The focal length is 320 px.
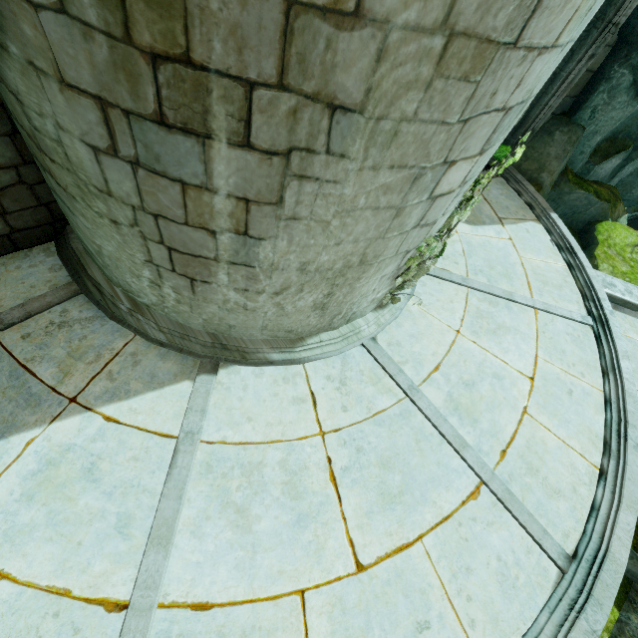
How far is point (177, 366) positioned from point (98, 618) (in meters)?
2.39

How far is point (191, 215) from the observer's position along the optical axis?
102 inches

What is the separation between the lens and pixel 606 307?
649cm

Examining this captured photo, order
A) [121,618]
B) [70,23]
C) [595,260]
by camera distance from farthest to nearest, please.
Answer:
1. [595,260]
2. [121,618]
3. [70,23]

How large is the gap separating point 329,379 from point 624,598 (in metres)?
6.86

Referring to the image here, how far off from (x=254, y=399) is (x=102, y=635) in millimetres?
2400

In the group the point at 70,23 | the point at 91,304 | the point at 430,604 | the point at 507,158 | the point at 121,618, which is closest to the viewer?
the point at 70,23

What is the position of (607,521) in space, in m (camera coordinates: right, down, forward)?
(3.81, 2.68, 4.21)

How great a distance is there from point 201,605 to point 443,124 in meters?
4.55

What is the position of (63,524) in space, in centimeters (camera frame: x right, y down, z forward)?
(-245, 197, 305)

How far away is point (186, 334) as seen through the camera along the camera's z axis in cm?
414

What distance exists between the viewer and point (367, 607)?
3.26 metres

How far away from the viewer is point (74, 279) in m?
4.31

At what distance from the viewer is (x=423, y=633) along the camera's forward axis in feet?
10.7

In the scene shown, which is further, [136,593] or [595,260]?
[595,260]

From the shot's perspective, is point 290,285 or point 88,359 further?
point 88,359

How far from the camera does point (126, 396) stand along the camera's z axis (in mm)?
3756

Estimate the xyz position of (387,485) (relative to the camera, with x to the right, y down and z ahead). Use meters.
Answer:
(0.84, 2.05, 3.92)

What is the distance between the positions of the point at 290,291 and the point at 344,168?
59.3 inches

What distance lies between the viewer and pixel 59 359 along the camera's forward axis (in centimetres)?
379

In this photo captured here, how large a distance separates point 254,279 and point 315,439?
2.15 meters

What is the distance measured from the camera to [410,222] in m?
3.16
